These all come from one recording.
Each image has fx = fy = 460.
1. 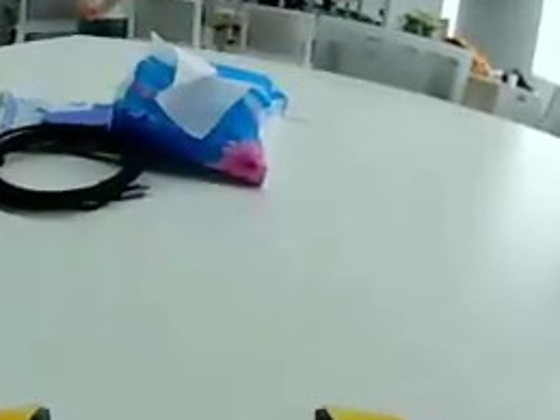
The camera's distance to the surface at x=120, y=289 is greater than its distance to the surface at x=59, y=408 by 0.078 m.
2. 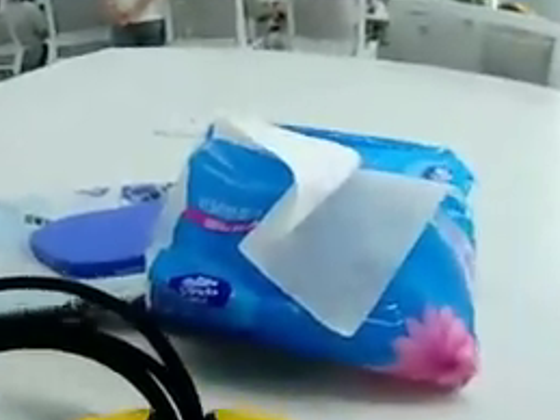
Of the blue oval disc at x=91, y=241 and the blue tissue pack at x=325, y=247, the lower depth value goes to the blue tissue pack.
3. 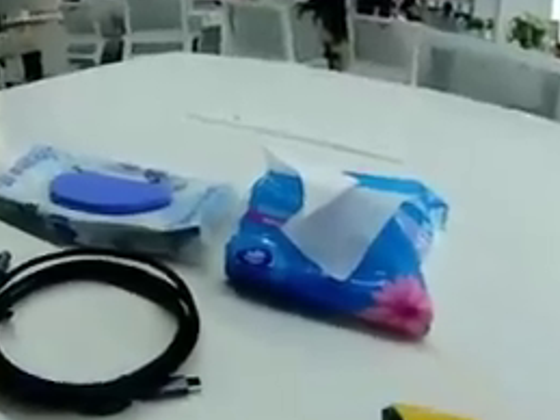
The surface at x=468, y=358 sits 0.251 m from the camera.
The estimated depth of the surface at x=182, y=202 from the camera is 0.369 m.
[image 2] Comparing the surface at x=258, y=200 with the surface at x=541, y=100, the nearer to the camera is the surface at x=258, y=200.
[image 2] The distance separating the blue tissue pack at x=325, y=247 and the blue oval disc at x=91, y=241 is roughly 0.135 m.
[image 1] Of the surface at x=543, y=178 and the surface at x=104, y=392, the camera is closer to the surface at x=104, y=392.
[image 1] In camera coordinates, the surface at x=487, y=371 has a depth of 0.230 m.
